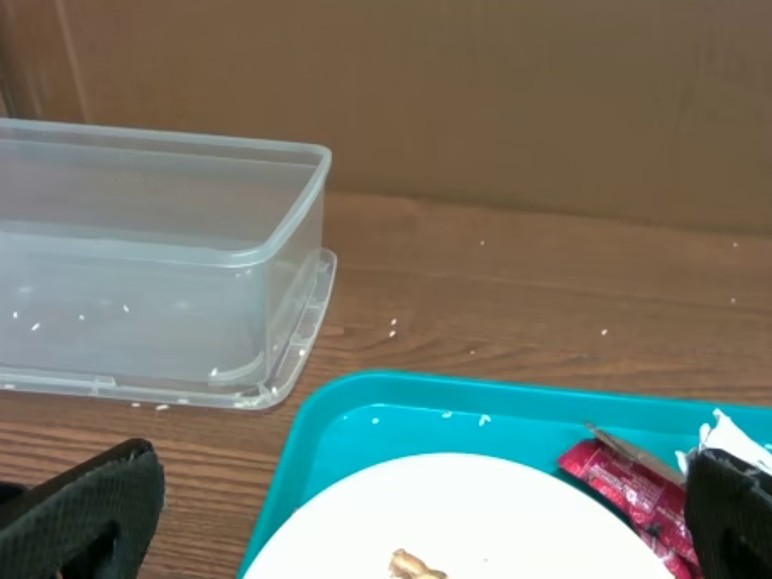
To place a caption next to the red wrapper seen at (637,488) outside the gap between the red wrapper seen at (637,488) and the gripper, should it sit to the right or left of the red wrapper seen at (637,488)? right
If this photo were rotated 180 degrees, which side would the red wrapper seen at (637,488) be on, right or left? left
